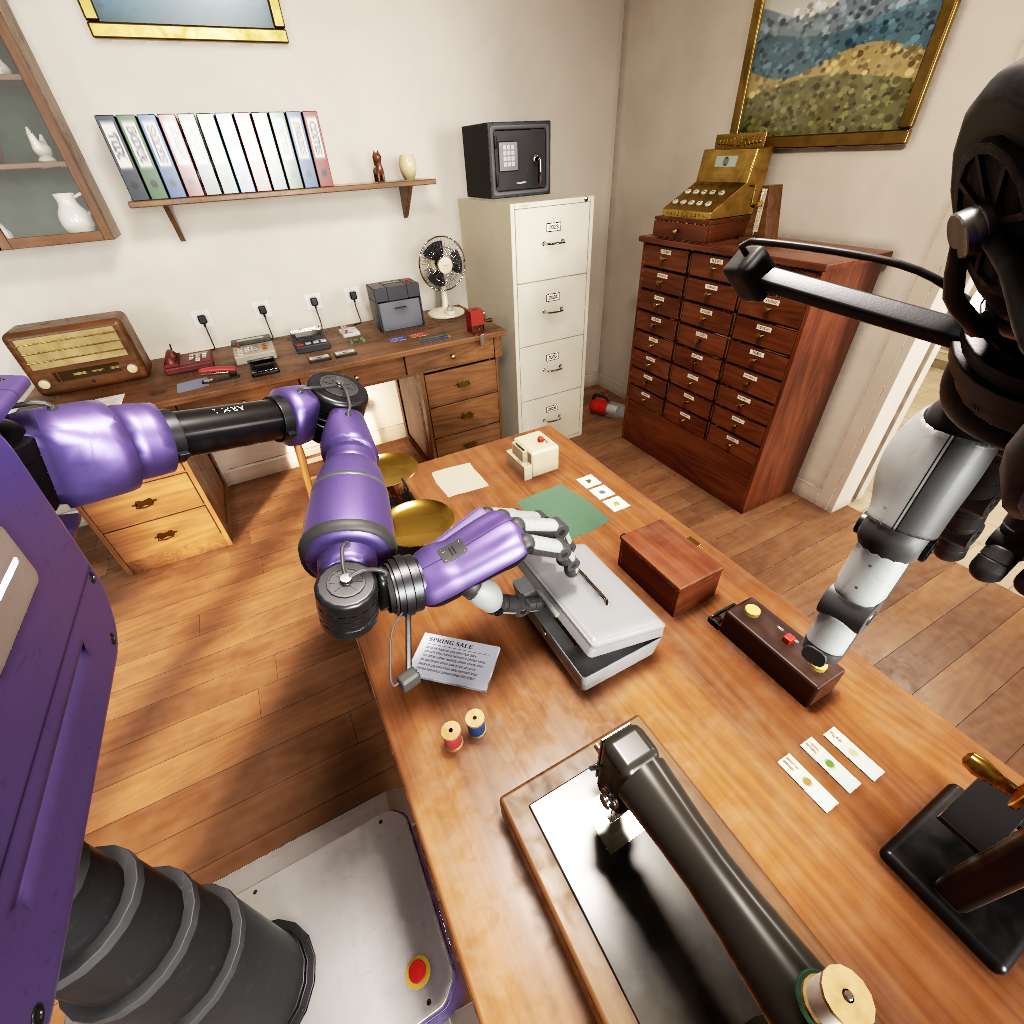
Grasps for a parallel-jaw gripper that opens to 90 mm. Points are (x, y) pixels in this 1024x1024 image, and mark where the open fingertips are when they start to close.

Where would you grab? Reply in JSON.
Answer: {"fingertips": [[462, 720], [491, 735]]}

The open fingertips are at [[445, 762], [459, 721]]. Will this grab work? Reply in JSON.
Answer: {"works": false, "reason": "blocked"}

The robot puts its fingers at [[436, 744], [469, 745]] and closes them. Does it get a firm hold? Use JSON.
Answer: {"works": true}

